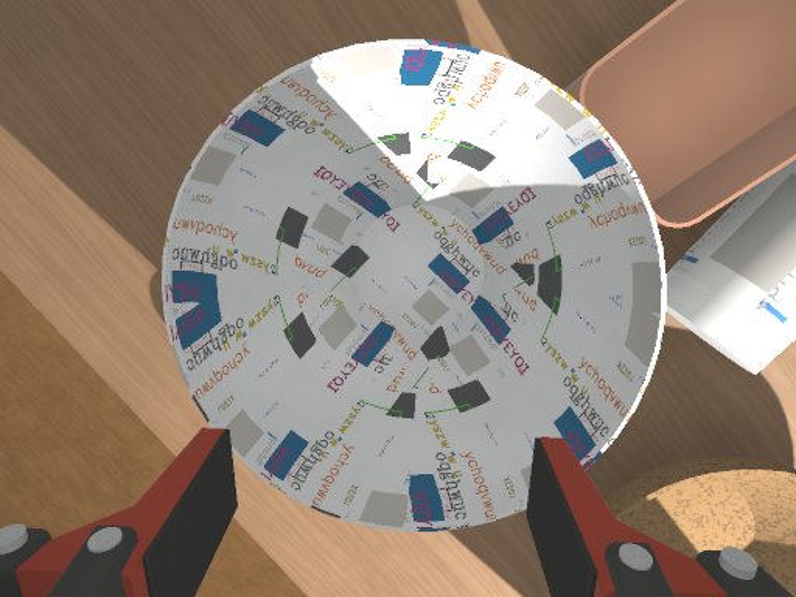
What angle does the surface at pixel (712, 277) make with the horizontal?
54 degrees.

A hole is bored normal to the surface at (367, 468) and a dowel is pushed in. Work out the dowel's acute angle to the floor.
24 degrees.

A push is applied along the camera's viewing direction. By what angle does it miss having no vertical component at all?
75 degrees.

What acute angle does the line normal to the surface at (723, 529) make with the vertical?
0 degrees.

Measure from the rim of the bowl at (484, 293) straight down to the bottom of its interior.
3.5 inches.

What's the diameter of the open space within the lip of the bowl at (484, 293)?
6.8 inches.

